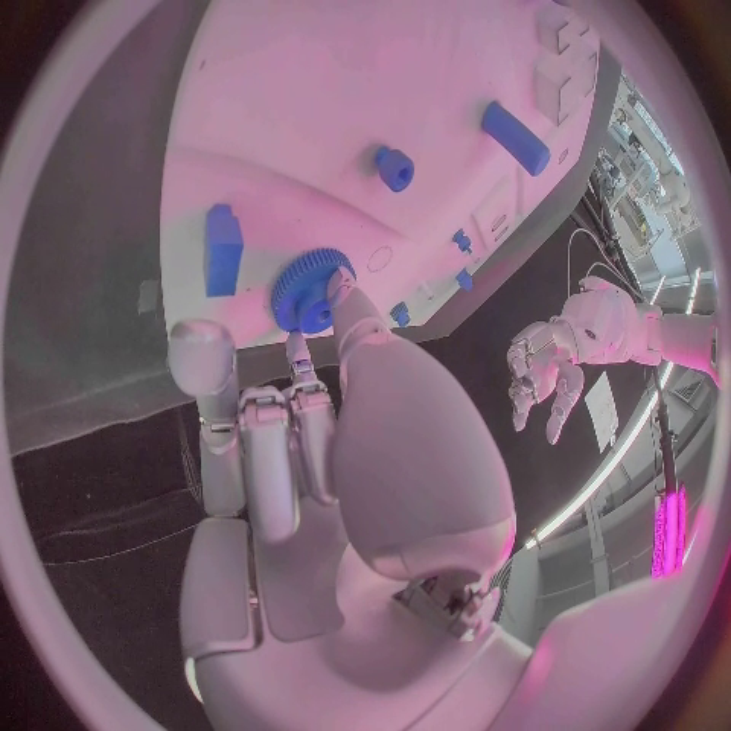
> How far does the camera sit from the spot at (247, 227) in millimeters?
around 80 millimeters
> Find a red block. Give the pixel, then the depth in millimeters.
not found
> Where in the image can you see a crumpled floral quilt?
crumpled floral quilt not visible
